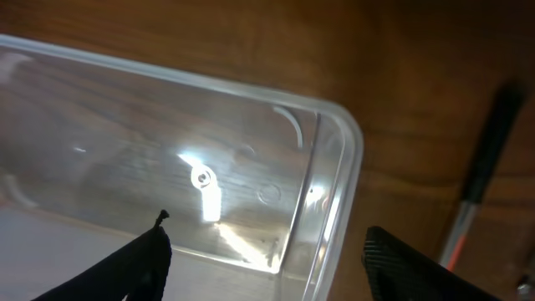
Query: Estimate how far the container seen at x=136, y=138 sits to the left or right of the gripper tips. (in centimeters)
Result: 11.6 cm to the left
Query: By how much should the gripper move forward to bring its tips level with the container in centimeters?
Result: approximately 15.2 cm
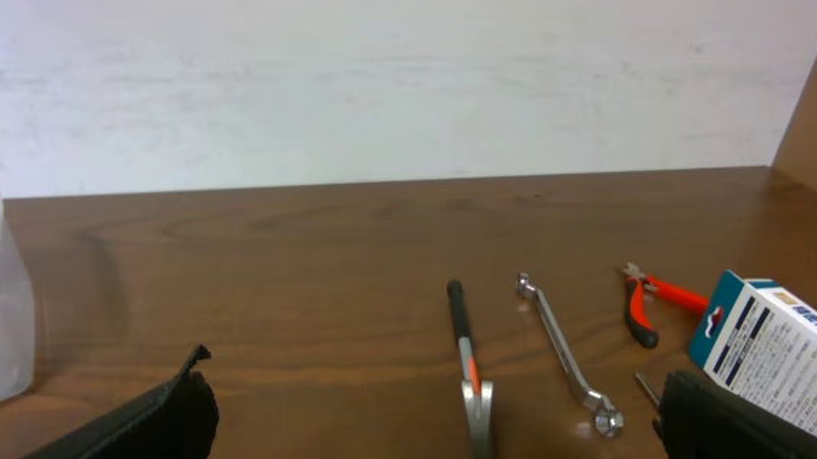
Query: Estimate how far the silver metal wrench seen at x=595, y=400 sits to the left or right of the gripper tips. (in centimeters)
Result: 10.3 cm to the right
Query: By how much should the gripper move forward to bring its tips level with the silver metal wrench seen at x=595, y=400 in centimeters?
Result: approximately 15.7 cm
